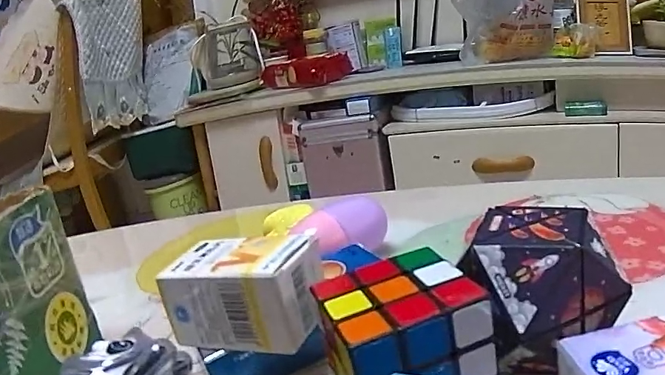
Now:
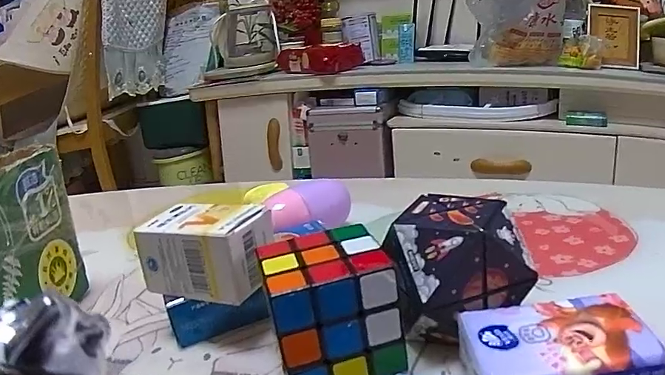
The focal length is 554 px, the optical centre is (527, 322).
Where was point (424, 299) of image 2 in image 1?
[521, 328]
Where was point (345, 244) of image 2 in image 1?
[420, 274]
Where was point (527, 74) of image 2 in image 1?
[521, 68]
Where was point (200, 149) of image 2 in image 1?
[191, 175]
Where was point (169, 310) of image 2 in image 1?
[208, 364]
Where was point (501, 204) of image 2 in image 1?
[581, 212]
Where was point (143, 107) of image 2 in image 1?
[129, 138]
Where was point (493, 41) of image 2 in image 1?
[483, 38]
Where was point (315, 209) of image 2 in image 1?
[351, 231]
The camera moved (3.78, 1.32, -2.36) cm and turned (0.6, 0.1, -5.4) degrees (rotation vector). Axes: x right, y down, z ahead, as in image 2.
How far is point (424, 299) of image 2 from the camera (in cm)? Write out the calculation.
Same point in image 1: (521, 328)
Lens distortion: small
Corrected for the turn = (521, 328) rotated by (-0.6, -0.1, 5.4) degrees = (519, 333)
Parallax in x = 519 - 424 = 95 px
Pixels from centre = 519 - 527 = -8 px
Depth = (focal length * move right - pixels from centre * move ahead) / parallax = (554 * 3.78 - (-8) * (-2.36)) / 95 = (2094.12 - 18.88) / 95 = 2075.24 / 95 = 21.8 cm
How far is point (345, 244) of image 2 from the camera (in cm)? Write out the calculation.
Same point in image 1: (420, 274)
Lens distortion: too large to triangulate
Depth ≈ 21.6 cm
